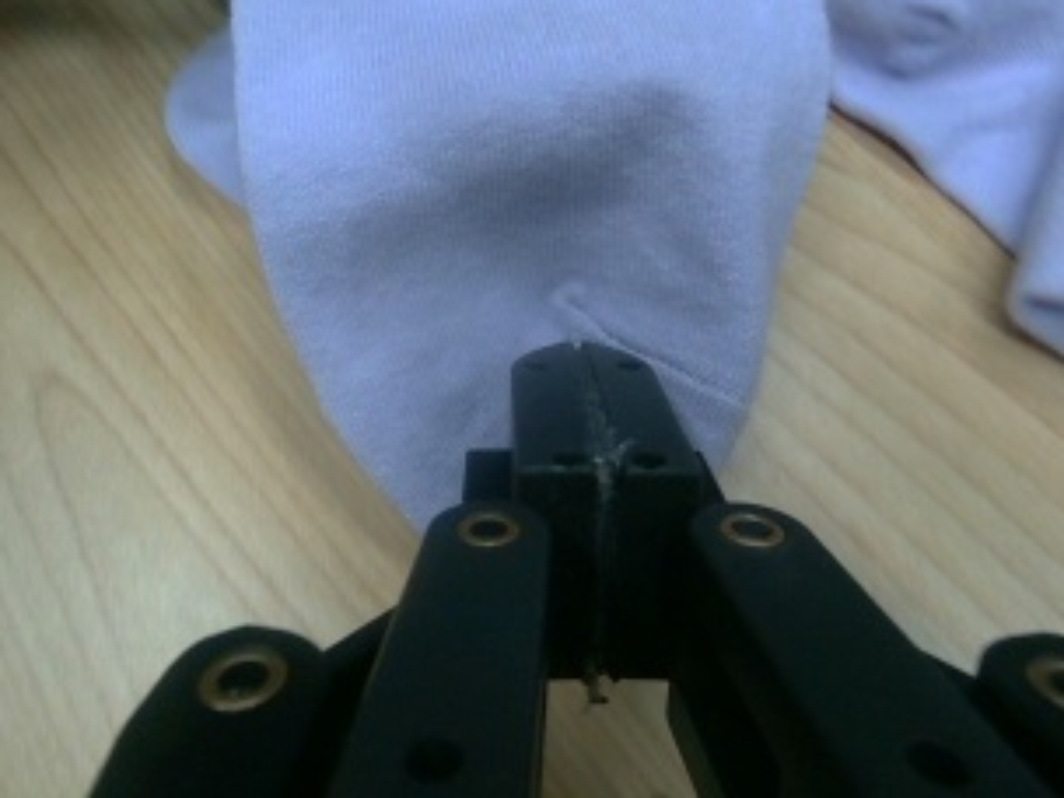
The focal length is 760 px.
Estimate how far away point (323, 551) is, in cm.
10.8
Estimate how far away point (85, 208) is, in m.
0.132
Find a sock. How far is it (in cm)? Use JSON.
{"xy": [530, 124], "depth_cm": 8.4}
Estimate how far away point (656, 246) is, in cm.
9.1
